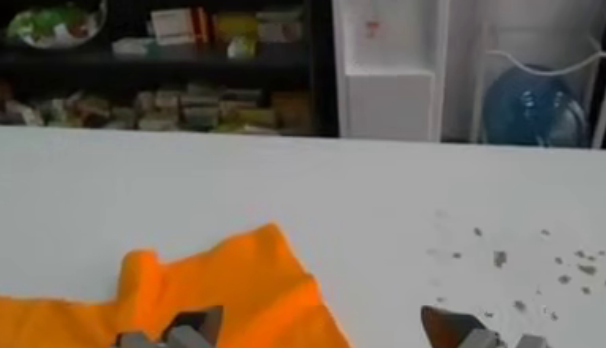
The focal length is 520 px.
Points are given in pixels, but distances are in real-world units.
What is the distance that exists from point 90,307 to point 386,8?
1202 millimetres

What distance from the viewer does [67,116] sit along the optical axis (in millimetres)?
2099

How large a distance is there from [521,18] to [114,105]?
1.557 metres

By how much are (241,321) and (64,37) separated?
1.677 m

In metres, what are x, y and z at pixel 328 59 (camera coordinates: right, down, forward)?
(0.076, -0.348, 1.596)

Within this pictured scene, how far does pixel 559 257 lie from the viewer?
358 millimetres

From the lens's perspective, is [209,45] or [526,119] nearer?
[526,119]

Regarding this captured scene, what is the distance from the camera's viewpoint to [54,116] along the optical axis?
2078mm

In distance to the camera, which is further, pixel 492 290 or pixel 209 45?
pixel 209 45

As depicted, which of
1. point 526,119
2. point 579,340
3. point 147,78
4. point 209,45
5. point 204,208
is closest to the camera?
point 579,340

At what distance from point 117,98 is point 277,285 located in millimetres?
1965

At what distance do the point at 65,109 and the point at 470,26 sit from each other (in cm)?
156.2

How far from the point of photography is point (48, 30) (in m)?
1.734

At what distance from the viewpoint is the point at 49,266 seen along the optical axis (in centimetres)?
40.1

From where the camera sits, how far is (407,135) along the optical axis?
155.9 cm

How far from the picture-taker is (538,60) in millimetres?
1690

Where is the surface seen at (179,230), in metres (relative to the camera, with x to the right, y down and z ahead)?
(-0.102, 0.046, 0.424)

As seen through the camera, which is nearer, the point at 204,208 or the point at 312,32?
the point at 204,208

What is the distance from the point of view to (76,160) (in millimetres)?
536

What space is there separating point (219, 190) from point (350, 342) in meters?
0.202

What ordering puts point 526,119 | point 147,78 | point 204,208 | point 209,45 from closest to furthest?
point 204,208 < point 526,119 < point 209,45 < point 147,78

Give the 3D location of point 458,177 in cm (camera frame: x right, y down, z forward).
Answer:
(13.2, 0.4, 44.5)

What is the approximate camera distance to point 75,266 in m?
0.399
